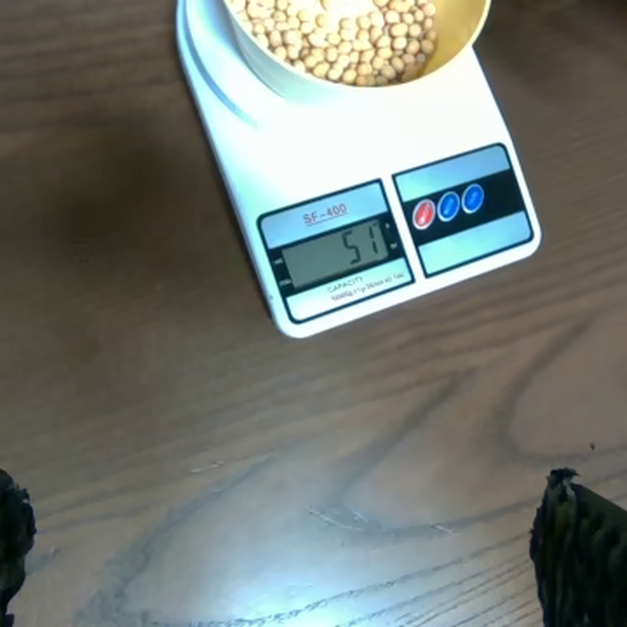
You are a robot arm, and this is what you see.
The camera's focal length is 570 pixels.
[request] Find how much the bowl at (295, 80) is above or below the end effector axis, per the wrist camera. I need it in m. A rough figure will do. Answer in a sentence.
[reply] Shift 0.06 m up to line up.
[request] How far should I advance the hand so its fingertips are level with the scale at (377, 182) (m)? A rough figure will do. Answer in a sentence.
[reply] That'd be 0.21 m.
[request] Looking at the image, does the scale sit to the right of the end effector?
[reply] Yes
[request] How far must I translate sideways so my jaws align with the display at (349, 249) (m)? A rough figure will do. Answer in a sentence.
[reply] That's 0.03 m right.
[request] How far forward, along the gripper's axis, is the display at (349, 249) from the tips of the jaws (m)? A rough figure will do. Tell me briefly.
[reply] Around 0.19 m to go.
[request] Is the bowl still farther away than 0.4 m along the line the tool tip is pointing?
[reply] No
